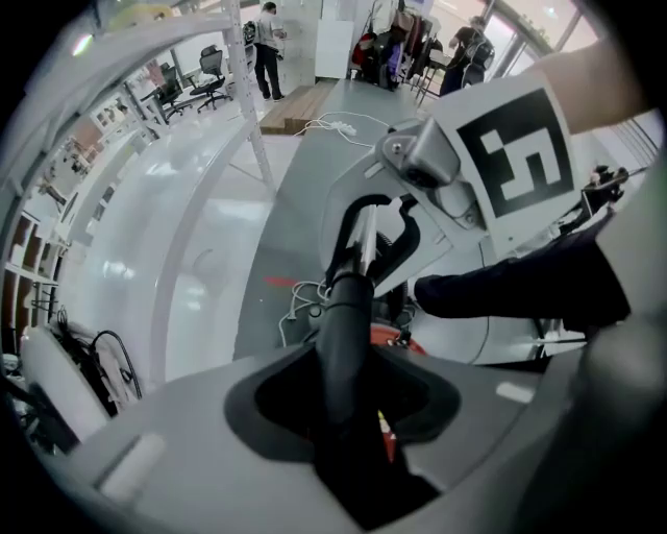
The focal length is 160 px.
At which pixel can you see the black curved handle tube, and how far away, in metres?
(346, 335), 0.093 metres

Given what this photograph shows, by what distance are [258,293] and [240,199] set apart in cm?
61.6

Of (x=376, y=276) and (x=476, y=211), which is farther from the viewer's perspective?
(x=376, y=276)

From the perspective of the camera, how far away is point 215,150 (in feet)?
1.059

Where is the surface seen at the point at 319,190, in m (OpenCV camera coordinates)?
(-0.093, -0.389, 0.751)

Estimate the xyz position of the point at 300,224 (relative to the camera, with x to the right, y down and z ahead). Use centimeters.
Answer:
(-16.6, -18.9, 68.2)

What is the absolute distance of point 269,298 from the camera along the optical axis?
57.2 cm

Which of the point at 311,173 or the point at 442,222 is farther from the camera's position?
the point at 311,173

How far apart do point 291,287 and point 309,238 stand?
0.730 feet

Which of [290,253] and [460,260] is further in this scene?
[460,260]

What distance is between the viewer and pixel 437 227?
10.4cm

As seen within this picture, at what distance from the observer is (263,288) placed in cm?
58.0

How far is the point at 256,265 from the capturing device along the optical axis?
605mm

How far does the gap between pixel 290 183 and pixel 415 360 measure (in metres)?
0.886

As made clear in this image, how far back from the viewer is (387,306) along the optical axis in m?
0.360

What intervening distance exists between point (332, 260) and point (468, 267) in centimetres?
99.4

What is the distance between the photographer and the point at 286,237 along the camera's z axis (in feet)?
2.150

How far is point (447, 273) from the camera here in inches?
29.30
